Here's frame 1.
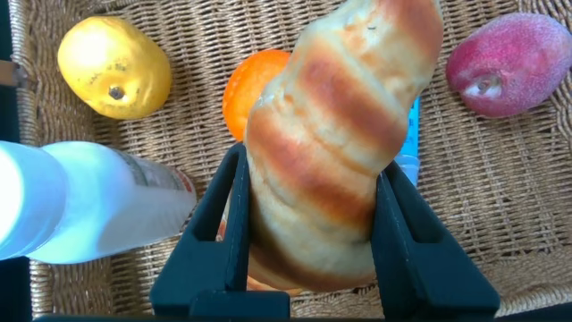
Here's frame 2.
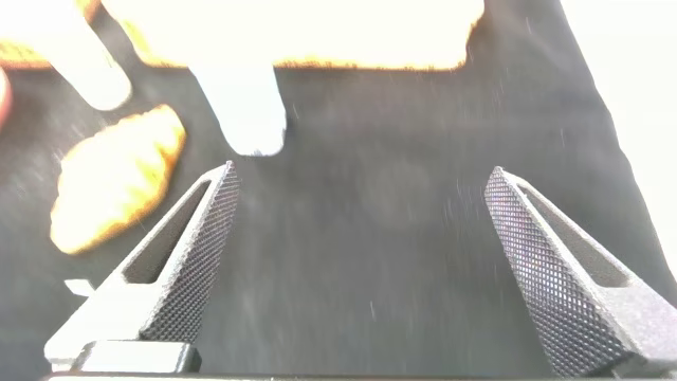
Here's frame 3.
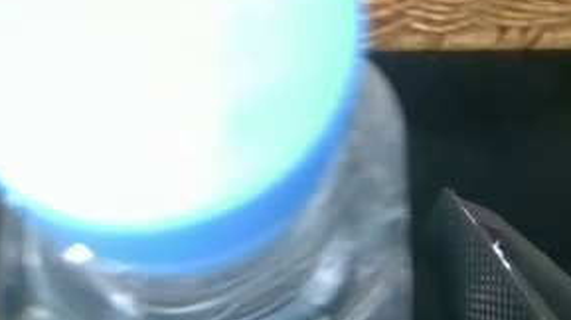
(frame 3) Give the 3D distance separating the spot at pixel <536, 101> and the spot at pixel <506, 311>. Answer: It comes to 0.146 m.
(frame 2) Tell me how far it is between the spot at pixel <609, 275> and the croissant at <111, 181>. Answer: About 0.345 m.
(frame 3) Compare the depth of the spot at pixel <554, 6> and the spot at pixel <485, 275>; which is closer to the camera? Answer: Pretty sure it's the spot at pixel <485, 275>.
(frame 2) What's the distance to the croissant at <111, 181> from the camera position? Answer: It's about 0.301 m away.
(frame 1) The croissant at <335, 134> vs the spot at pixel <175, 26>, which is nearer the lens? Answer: The croissant at <335, 134> is closer to the camera.
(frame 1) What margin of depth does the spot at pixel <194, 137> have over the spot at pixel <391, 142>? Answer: By about 0.158 m.
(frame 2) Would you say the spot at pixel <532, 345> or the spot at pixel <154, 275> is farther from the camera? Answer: I think the spot at pixel <532, 345>.
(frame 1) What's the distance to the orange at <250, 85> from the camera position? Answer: Maybe 0.180 m.
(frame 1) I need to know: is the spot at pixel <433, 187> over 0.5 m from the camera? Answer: no
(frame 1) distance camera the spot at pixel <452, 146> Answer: Roughly 0.241 m from the viewpoint.
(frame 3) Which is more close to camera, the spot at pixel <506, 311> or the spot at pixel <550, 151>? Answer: The spot at pixel <506, 311>, by the look of it.
